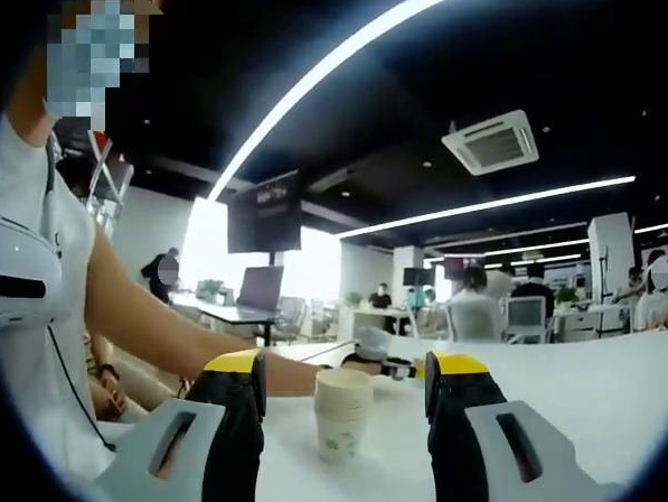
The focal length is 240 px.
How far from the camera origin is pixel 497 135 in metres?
1.741

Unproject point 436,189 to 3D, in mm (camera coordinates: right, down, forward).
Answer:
(1934, -1148, 4061)

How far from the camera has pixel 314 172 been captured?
4064 mm

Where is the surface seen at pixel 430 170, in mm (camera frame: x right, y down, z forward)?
(1572, -1312, 3501)

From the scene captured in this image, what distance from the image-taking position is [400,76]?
190.0 cm

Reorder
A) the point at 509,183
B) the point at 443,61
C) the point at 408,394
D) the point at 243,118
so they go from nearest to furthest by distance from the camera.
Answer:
1. the point at 408,394
2. the point at 443,61
3. the point at 243,118
4. the point at 509,183

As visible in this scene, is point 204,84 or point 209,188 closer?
point 204,84

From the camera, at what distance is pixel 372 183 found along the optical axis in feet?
13.885

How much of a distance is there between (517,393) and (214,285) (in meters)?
3.145

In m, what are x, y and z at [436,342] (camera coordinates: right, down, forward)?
(0.547, 0.492, 1.117)

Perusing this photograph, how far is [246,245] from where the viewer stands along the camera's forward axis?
4.070 feet

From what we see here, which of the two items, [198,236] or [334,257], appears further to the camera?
[334,257]

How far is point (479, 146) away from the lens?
198.9 centimetres

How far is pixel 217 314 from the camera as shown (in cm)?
95.9

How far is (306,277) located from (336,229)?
152.0 cm

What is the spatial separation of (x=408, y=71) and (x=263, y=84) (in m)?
1.566

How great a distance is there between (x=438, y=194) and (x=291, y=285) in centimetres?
392.6

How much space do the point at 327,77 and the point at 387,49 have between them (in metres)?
0.744

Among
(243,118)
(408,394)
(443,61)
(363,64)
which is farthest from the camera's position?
(243,118)

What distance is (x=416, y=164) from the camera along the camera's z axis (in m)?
3.417

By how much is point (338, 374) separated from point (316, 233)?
616.8 centimetres

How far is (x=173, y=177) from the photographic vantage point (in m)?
4.028
